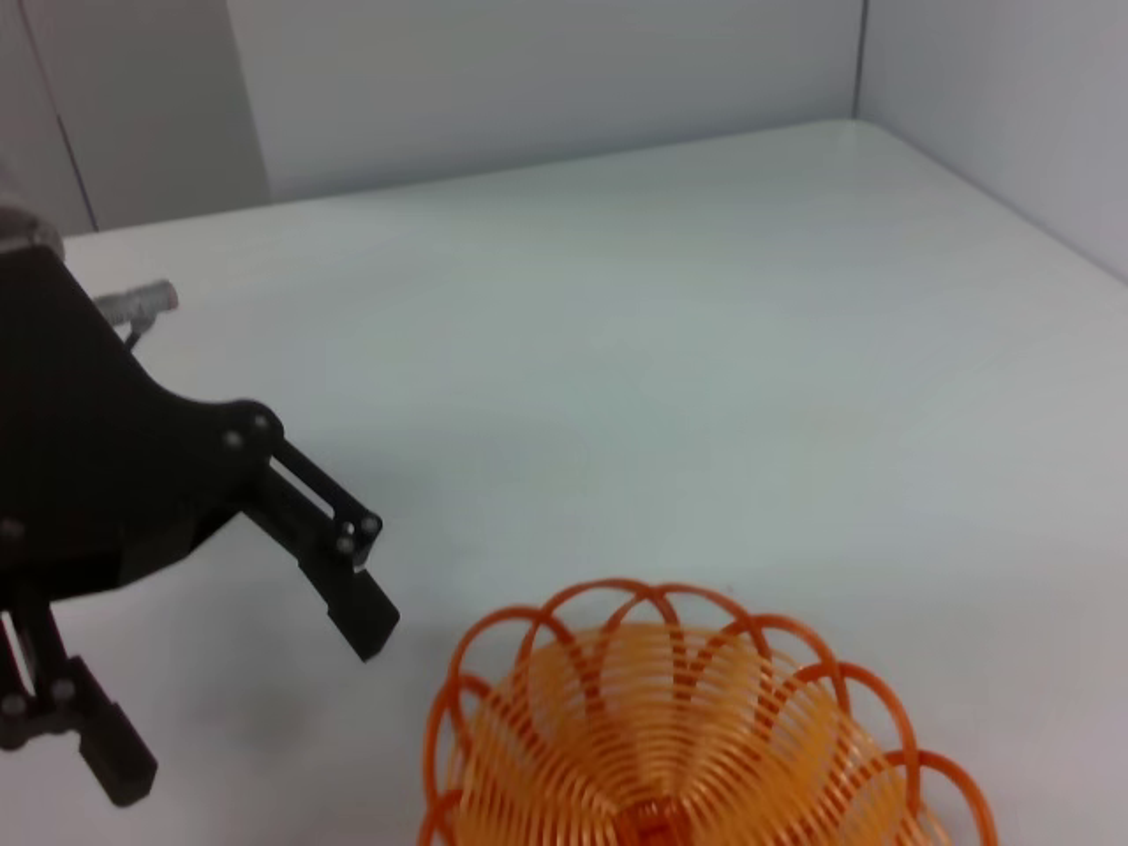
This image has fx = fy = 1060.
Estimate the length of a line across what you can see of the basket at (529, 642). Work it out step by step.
True size ≈ 11.8 cm
Edges: (430, 712), (905, 712)
Size in the image = 905 − 430 = 475 px
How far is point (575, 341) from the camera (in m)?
0.510
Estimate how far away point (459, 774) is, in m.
0.271
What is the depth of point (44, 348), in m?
0.268
